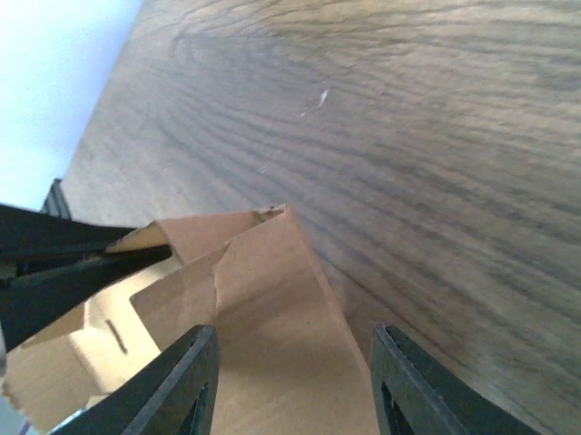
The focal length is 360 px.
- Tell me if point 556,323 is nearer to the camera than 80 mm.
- no
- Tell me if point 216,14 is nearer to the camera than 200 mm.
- no
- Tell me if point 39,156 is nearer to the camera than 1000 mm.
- yes
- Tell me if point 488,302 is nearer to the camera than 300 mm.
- yes
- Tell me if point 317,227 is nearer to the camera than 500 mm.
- yes
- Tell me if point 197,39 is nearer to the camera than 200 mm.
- no
